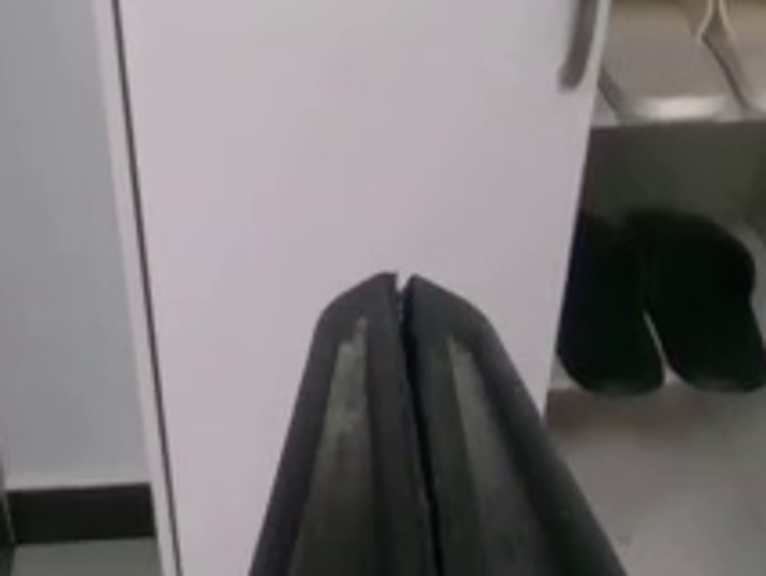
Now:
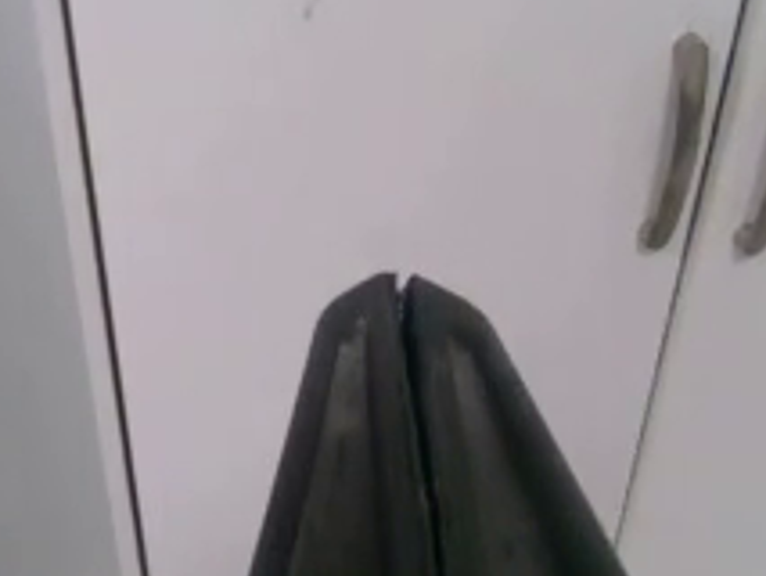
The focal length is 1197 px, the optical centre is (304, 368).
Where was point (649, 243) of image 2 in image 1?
[567, 82]
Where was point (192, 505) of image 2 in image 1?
[197, 315]
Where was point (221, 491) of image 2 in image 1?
[221, 303]
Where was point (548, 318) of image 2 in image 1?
[487, 150]
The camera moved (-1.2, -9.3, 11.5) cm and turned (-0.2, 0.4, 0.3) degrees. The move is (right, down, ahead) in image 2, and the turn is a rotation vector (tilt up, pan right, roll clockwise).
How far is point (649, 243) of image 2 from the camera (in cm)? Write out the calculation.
Same point in image 1: (567, 82)
Lens distortion: small
With the camera's turn undone = (567, 82) rotated by (0.2, -0.4, -0.3) degrees = (557, 77)
Disparity in y = 77 - 243 = -166 px
Pixels from centre = 77 - 368 = -291 px
Depth = (focal length × move down - pixels from centre × move ahead) / disparity = (1197 × (-9.3) - (-291) × 11.5) / (-166) = (-11132.1 - (-3346.5)) / (-166) = -7785.6 / (-166) = 46.9 cm
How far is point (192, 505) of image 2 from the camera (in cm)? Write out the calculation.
Same point in image 1: (197, 315)
Lens distortion: small
With the camera's turn undone = (197, 315) rotated by (0.2, -0.4, -0.3) degrees = (188, 311)
Disparity in y = 311 - 505 = -194 px
Pixels from centre = 311 - 368 = -57 px
Depth = (focal length × move down - pixels from centre × move ahead) / disparity = (1197 × (-9.3) - (-57) × 11.5) / (-194) = (-11132.1 - (-655.5)) / (-194) = -10476.6 / (-194) = 54.0 cm
